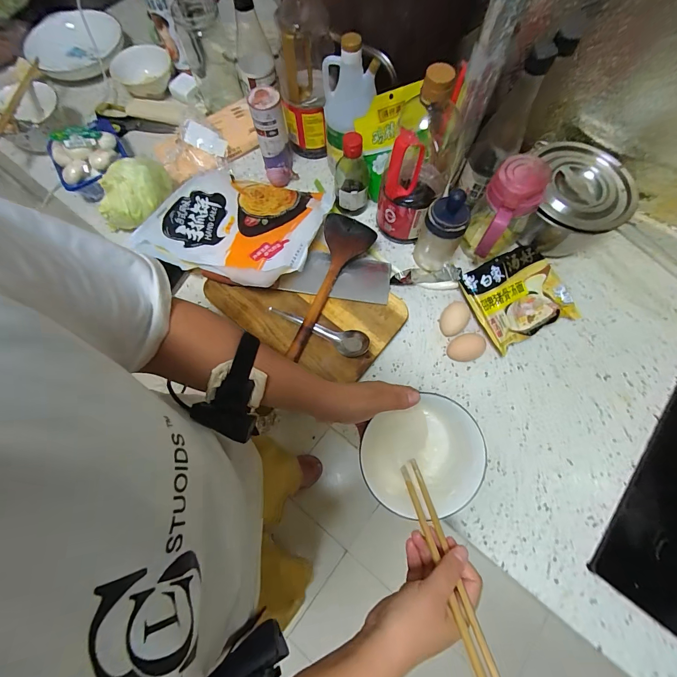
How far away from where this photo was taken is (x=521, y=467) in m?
0.478

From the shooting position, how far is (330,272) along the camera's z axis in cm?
54.4

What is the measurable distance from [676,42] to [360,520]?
1.311 metres

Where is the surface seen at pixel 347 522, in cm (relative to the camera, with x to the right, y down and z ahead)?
(3.1, 65.0, 117.8)

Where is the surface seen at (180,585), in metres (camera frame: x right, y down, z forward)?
(-0.095, 0.148, 0.199)

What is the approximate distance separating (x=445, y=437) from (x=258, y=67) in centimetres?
77.1

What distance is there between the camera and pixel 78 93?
716 millimetres

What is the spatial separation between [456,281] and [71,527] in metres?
0.544

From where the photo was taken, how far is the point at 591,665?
1.174m

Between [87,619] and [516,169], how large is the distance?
58.8 centimetres

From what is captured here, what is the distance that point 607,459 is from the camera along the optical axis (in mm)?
480

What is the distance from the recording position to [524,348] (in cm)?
53.6

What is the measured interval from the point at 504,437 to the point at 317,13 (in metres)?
0.682

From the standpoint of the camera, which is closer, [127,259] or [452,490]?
[127,259]

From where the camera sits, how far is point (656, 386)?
1.685 feet

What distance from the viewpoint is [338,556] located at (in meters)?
1.132

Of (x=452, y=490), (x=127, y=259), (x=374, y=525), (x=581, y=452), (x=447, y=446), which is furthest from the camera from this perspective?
(x=374, y=525)

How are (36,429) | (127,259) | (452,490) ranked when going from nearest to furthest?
(36,429), (127,259), (452,490)

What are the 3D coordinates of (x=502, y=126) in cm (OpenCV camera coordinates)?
(24.3, -31.6, 49.5)

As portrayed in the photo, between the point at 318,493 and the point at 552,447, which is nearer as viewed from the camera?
the point at 552,447

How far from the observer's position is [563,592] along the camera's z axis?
42.9 centimetres

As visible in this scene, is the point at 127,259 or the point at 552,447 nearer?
the point at 127,259

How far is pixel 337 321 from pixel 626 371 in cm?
46.1
